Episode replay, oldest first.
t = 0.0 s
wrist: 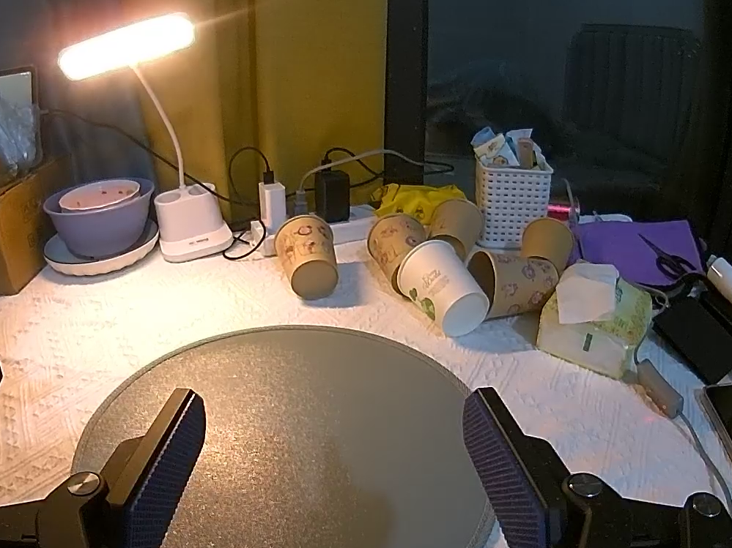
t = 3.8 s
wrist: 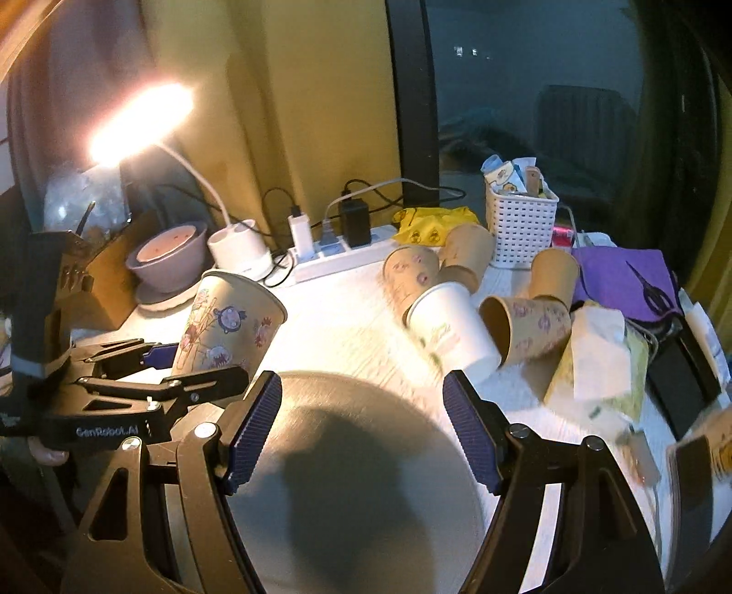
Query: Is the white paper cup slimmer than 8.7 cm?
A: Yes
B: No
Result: A
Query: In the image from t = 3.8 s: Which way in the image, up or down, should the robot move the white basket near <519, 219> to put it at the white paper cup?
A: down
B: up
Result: A
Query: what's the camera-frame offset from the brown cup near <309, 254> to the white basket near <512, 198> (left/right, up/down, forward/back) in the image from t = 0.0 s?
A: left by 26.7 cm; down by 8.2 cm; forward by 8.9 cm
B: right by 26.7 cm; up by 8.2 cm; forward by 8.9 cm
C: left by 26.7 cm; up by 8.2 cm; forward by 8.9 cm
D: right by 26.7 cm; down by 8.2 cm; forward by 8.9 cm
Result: B
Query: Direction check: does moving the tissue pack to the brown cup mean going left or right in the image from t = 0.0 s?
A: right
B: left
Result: B
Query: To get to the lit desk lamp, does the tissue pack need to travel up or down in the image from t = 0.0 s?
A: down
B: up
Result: B
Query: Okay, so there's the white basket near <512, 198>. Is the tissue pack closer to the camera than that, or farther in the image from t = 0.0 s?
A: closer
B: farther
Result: A
